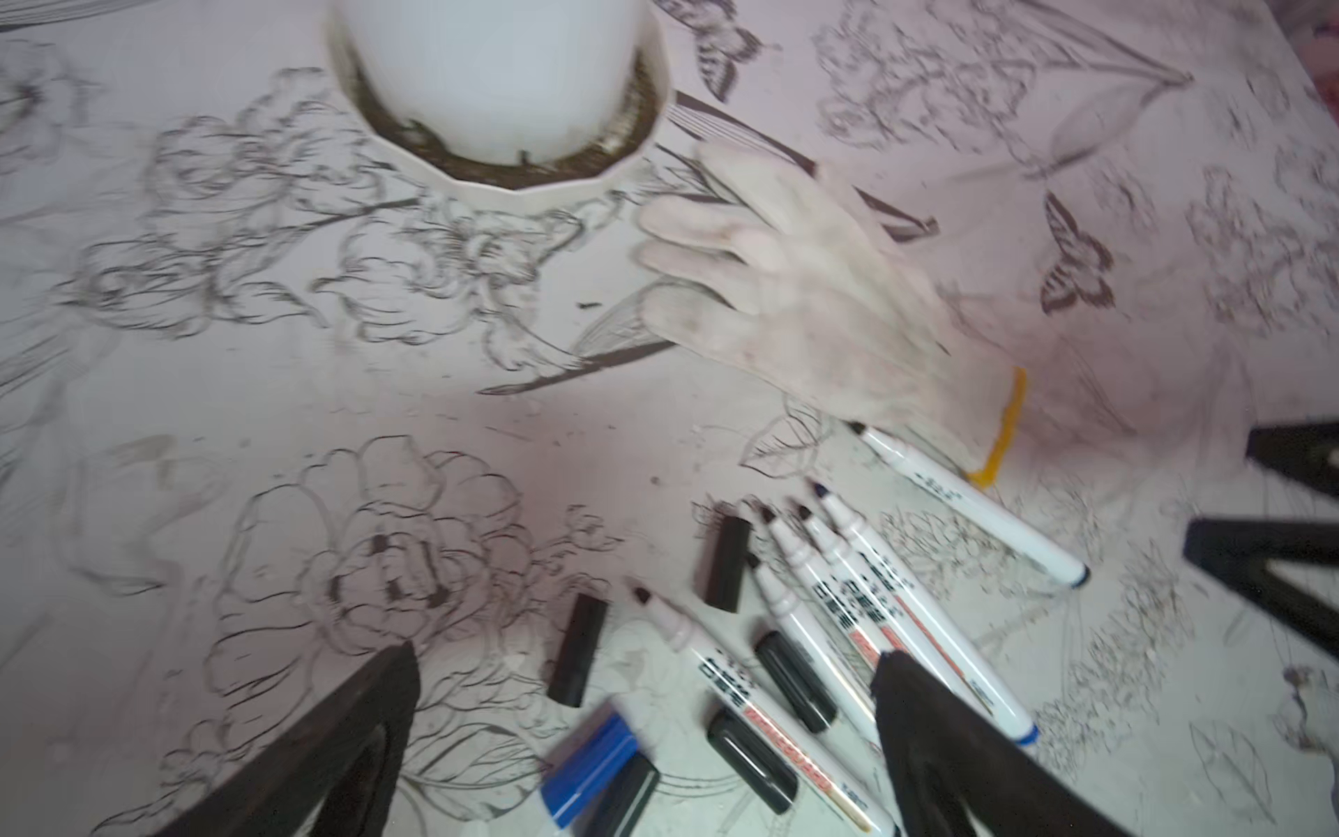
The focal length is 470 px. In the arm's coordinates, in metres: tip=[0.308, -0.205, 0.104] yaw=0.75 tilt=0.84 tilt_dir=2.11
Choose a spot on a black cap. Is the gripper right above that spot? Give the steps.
Black cap: pixel (588, 612)
Where the gripper would land: (598, 638)
Gap right in the picture ~ -0.005 m
Gap up in the picture ~ 0.008 m
Picture right, in the arm's axes = (cos(yaw), sin(yaw)) = (cos(0.75), sin(0.75)) = (0.732, 0.682)
Picture up, in the arm's axes = (-sin(yaw), cos(yaw)) = (-0.682, 0.732)
Move = gap right * picture right + gap up * picture up = -0.005 * (0.732, 0.682) + 0.008 * (-0.682, 0.732) = (-0.009, 0.002) m
New position = tip + move = (0.308, -0.205) + (-0.009, 0.002) = (0.299, -0.203) m
Length of the move = sqrt((-0.009)**2 + 0.002**2) = 0.009 m
Lined up (within 0.02 m)? 0.009 < 0.02, so yes
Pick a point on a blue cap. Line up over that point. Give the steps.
Blue cap: pixel (588, 771)
Where the gripper would land: (598, 638)
Gap right in the picture ~ -0.002 m
Gap up in the picture ~ -0.039 m
Picture right, in the arm's axes = (cos(yaw), sin(yaw)) = (cos(0.75), sin(0.75)) = (0.732, 0.682)
Picture up, in the arm's axes = (-sin(yaw), cos(yaw)) = (-0.682, 0.732)
Move = gap right * picture right + gap up * picture up = -0.002 * (0.732, 0.682) + (-0.039) * (-0.682, 0.732) = (0.025, -0.030) m
New position = tip + move = (0.308, -0.205) + (0.025, -0.030) = (0.333, -0.235) m
Length of the move = sqrt(0.025**2 + (-0.030)**2) = 0.039 m
Lined up to begin with (within 0.02 m)? 0.039 >= 0.02, so no
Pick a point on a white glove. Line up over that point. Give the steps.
White glove: pixel (834, 323)
Where the gripper would land: (598, 638)
Gap right in the picture ~ 0.115 m
Gap up in the picture ~ 0.132 m
Picture right, in the arm's axes = (cos(yaw), sin(yaw)) = (cos(0.75), sin(0.75)) = (0.732, 0.682)
Picture up, in the arm's axes = (-sin(yaw), cos(yaw)) = (-0.682, 0.732)
Move = gap right * picture right + gap up * picture up = 0.115 * (0.732, 0.682) + 0.132 * (-0.682, 0.732) = (-0.006, 0.175) m
New position = tip + move = (0.308, -0.205) + (-0.006, 0.175) = (0.302, -0.030) m
Length of the move = sqrt((-0.006)**2 + 0.175**2) = 0.175 m
Lined up to begin with (within 0.02 m)? 0.175 >= 0.02, so no
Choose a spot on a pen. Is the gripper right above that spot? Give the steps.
Pen: pixel (895, 451)
Where the gripper would land: (598, 638)
Gap right in the picture ~ 0.138 m
Gap up in the picture ~ 0.072 m
Picture right, in the arm's axes = (cos(yaw), sin(yaw)) = (cos(0.75), sin(0.75)) = (0.732, 0.682)
Picture up, in the arm's axes = (-sin(yaw), cos(yaw)) = (-0.682, 0.732)
Move = gap right * picture right + gap up * picture up = 0.138 * (0.732, 0.682) + 0.072 * (-0.682, 0.732) = (0.052, 0.147) m
New position = tip + move = (0.308, -0.205) + (0.052, 0.147) = (0.360, -0.058) m
Length of the move = sqrt(0.052**2 + 0.147**2) = 0.156 m
Lined up (within 0.02 m)? 0.156 >= 0.02, so no
